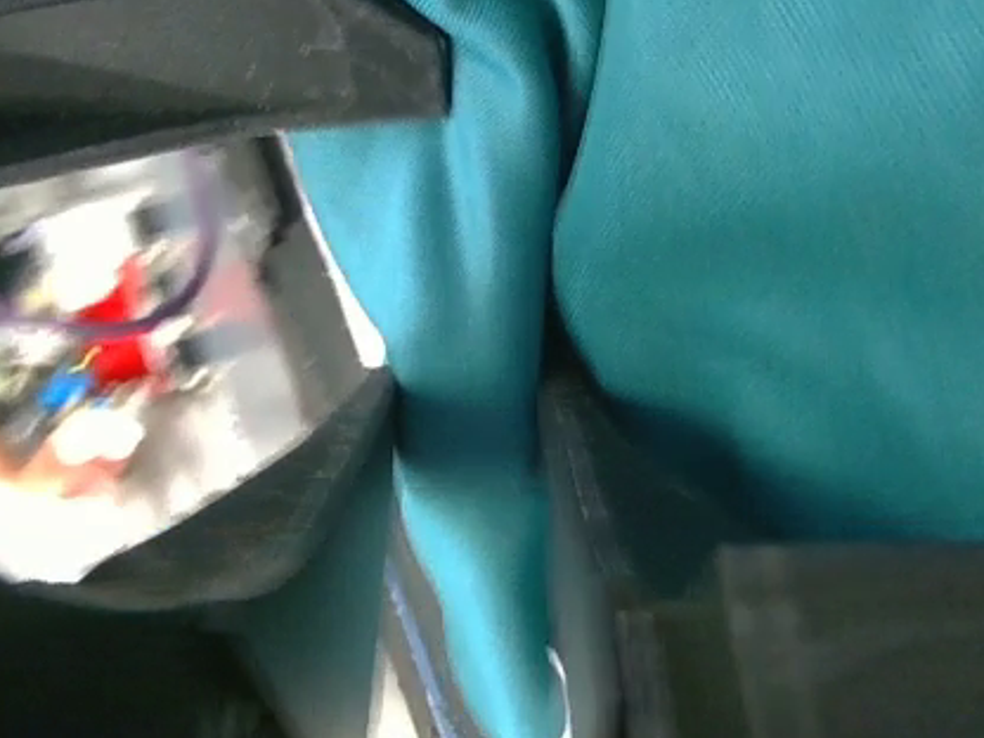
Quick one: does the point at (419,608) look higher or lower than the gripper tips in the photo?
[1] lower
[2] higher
1
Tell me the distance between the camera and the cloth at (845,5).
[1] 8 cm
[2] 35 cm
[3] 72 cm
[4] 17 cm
1
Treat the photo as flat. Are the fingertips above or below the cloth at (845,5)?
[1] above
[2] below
2
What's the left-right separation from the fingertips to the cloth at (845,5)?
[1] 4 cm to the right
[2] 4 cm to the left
1
